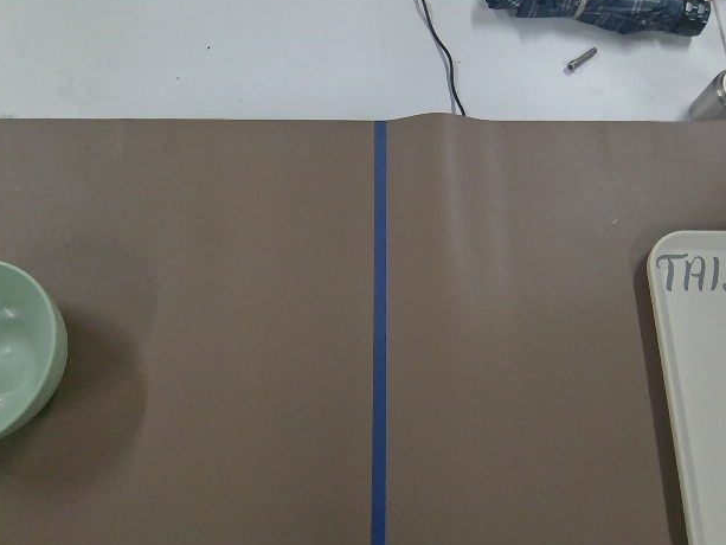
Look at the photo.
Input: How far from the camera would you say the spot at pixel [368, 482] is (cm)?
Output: approximately 39.2 centimetres
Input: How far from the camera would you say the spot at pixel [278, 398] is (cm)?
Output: approximately 41.4 centimetres
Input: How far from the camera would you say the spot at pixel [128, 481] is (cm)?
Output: approximately 39.6 centimetres
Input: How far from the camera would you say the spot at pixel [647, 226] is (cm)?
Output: approximately 45.6 centimetres
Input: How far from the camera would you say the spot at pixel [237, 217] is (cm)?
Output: approximately 46.7 centimetres
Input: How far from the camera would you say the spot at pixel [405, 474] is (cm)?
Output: approximately 39.4 centimetres
